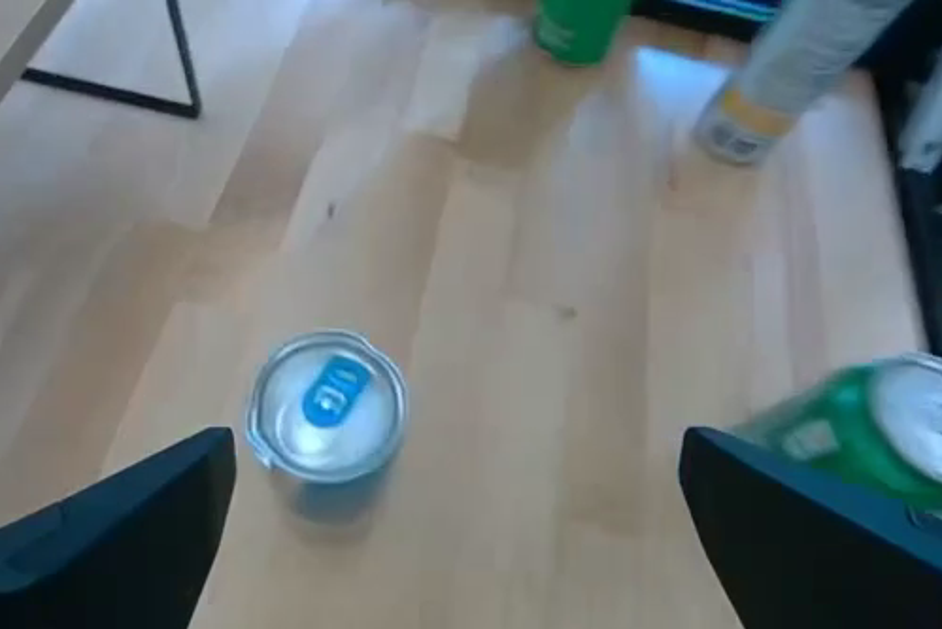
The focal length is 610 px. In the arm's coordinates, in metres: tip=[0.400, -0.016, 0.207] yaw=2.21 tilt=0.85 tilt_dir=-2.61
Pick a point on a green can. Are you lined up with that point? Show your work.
Green can: at (574, 27)
Going straight down, the gripper lands at: (365, 594)
Gap right in the picture ≈ 0.141 m
Gap up in the picture ≈ 0.385 m
Picture right, in the arm's axes = (cos(yaw), sin(yaw)) = (cos(2.21), sin(2.21)) = (-0.597, 0.803)
Picture up, in the arm's axes = (-sin(yaw), cos(yaw)) = (-0.803, -0.597)
Move = gap right × picture right + gap up × picture up = 0.141 × (-0.597, 0.803) + 0.385 × (-0.803, -0.597) = (-0.393, -0.117) m
New position = tip + move = (0.400, -0.016) + (-0.393, -0.117) = (0.007, -0.133) m
Length of the move = √((-0.393)² + (-0.117)²) = 0.410 m
Lined up (within 0.02 m)? 0.410 ≥ 0.02, so no
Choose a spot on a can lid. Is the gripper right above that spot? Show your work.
Can lid: at (931, 397)
Going straight down, the gripper lands at: (365, 594)
Gap right in the picture ≈ 0.206 m
Gap up in the picture ≈ 0.057 m
Picture right, in the arm's axes = (cos(yaw), sin(yaw)) = (cos(2.21), sin(2.21)) = (-0.597, 0.803)
Picture up, in the arm's axes = (-sin(yaw), cos(yaw)) = (-0.803, -0.597)
Move = gap right × picture right + gap up × picture up = 0.206 × (-0.597, 0.803) + 0.057 × (-0.803, -0.597) = (-0.169, 0.131) m
New position = tip + move = (0.400, -0.016) + (-0.169, 0.131) = (0.231, 0.115) m
Length of the move = √((-0.169)² + 0.131²) = 0.214 m
Lined up (within 0.02 m)? 0.214 ≥ 0.02, so no
